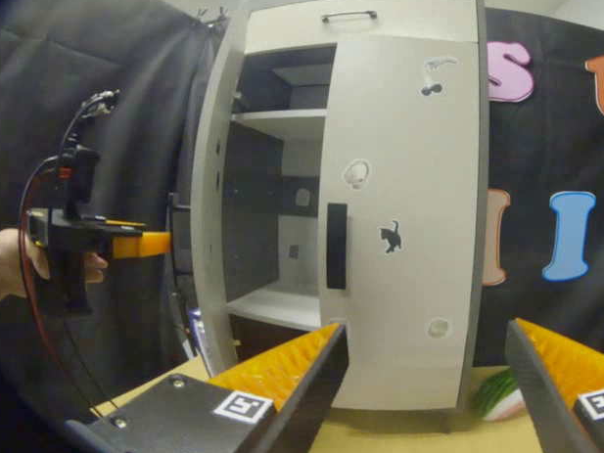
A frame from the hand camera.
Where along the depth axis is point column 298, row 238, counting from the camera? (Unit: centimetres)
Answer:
86.2 centimetres
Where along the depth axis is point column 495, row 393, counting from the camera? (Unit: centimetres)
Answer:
55.1 centimetres
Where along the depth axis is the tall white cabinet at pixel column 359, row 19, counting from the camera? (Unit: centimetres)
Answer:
48.7 centimetres
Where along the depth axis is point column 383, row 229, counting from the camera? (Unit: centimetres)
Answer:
45.9 centimetres
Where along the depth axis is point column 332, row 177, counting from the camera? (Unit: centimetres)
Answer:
46.6 centimetres
